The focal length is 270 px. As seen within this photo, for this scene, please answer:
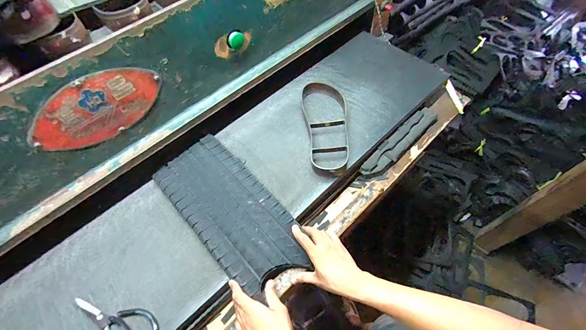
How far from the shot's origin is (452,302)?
0.411 metres

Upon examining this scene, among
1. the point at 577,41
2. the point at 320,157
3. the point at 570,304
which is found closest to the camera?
the point at 320,157

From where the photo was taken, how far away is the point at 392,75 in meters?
0.812

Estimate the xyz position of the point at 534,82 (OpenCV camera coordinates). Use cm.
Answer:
(122.2, -41.3, 133.6)

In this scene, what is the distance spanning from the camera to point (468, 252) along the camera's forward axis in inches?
55.74

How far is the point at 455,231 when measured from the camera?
4.734ft

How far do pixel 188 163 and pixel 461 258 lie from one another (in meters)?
1.456

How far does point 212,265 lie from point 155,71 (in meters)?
0.406

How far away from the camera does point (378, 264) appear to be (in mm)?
1484

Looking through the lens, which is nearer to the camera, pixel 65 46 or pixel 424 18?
pixel 65 46

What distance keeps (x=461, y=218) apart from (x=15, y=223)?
67.33 inches

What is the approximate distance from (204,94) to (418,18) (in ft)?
4.360

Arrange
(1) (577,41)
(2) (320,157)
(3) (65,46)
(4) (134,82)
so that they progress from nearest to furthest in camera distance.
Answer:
(3) (65,46) < (4) (134,82) < (2) (320,157) < (1) (577,41)

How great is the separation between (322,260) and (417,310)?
17.8 cm

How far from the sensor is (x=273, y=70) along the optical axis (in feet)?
2.443

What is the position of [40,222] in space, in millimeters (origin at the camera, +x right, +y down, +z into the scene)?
(-500, 115, 560)

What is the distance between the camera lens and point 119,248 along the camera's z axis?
59.5 cm

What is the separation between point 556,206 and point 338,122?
1.113 meters

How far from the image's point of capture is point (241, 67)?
67.9 centimetres

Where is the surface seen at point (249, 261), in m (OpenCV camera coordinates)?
(-0.088, 0.195, 0.550)

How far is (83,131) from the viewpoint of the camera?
53.4 cm

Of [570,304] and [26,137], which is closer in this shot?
[26,137]
